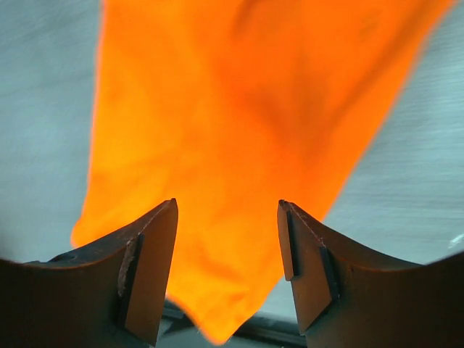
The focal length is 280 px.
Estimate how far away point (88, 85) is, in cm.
23.4
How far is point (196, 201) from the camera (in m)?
0.231
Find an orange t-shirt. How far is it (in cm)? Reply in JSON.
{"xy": [239, 109], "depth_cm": 18.6}
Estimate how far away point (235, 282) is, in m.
0.252
